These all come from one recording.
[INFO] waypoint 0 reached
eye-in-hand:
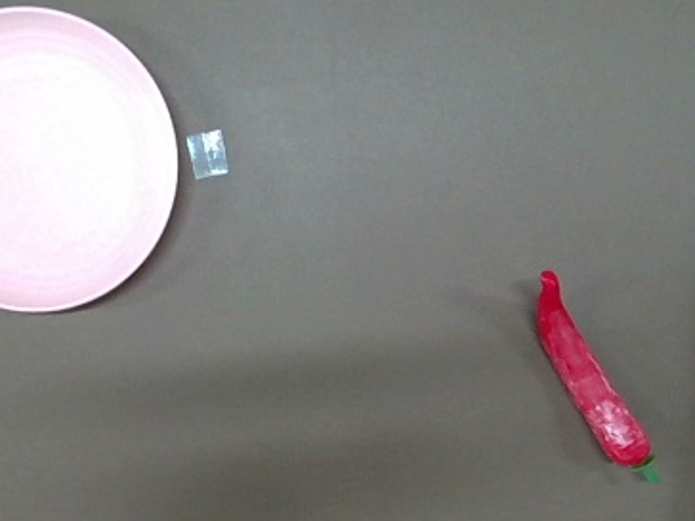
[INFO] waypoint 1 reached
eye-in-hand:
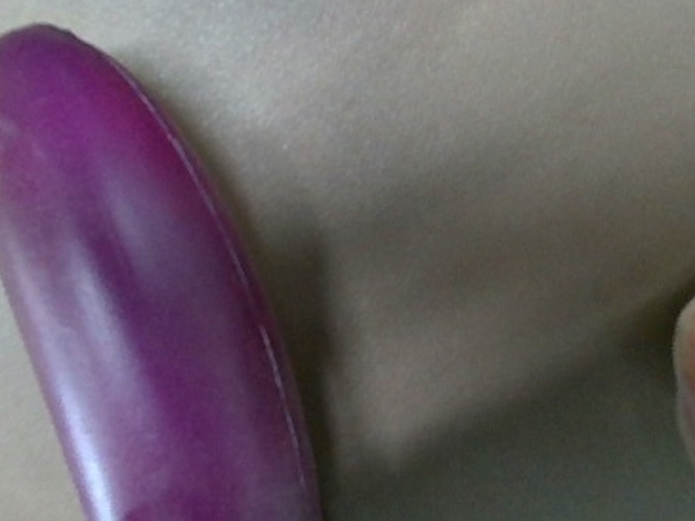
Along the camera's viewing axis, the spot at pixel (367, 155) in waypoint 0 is 20.5 inches out.
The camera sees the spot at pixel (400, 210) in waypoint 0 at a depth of 20.6 inches.
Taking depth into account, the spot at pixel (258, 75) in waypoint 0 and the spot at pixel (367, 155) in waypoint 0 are 3.6 inches apart.
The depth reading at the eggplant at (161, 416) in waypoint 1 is 3.7 inches.
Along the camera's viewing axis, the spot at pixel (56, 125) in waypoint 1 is 3.7 inches out.
